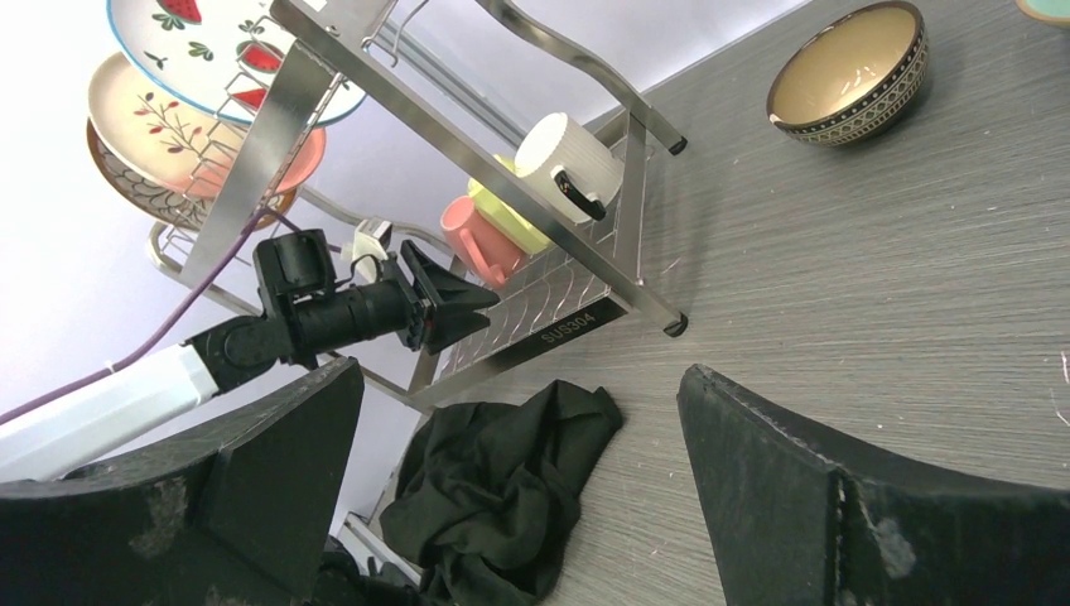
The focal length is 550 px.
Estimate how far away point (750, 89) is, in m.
0.588
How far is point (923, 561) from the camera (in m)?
0.059
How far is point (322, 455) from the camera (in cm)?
12.3
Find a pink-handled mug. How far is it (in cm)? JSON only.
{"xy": [481, 245], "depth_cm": 68.1}
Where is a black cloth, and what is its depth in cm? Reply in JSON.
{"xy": [481, 516], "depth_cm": 44.0}
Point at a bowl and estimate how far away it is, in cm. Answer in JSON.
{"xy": [848, 81], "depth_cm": 43.7}
